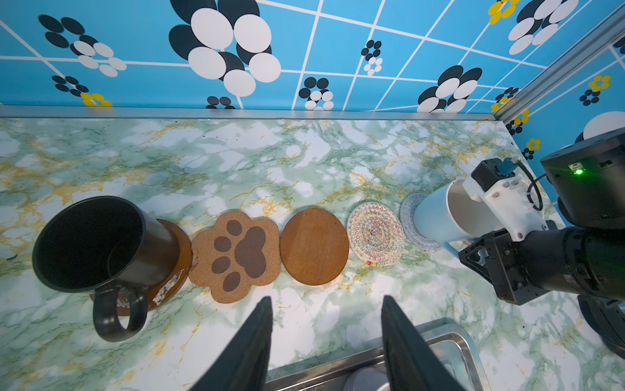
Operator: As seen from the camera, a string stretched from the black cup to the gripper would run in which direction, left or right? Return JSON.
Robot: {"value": "right"}
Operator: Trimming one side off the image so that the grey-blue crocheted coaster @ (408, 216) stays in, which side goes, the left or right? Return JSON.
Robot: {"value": "left"}
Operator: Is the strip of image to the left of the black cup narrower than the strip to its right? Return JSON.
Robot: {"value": "yes"}
